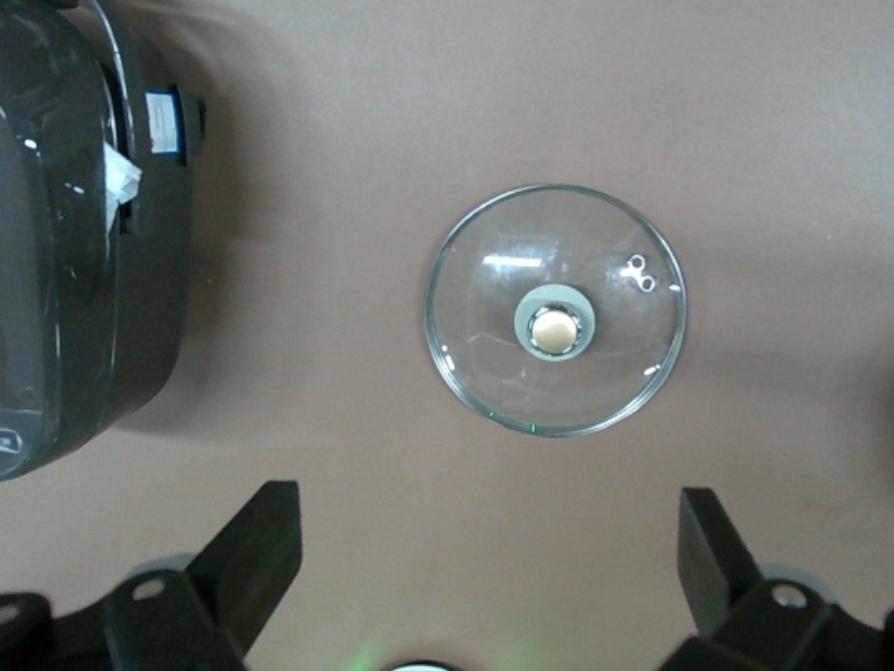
For my lab report, what is the width of the lid near column 556, row 308? In centimeters, please. Leave out the unit.
24.0
Find the depth of the lid near column 556, row 308. In centimeters, please. Leave out the unit.
55.3
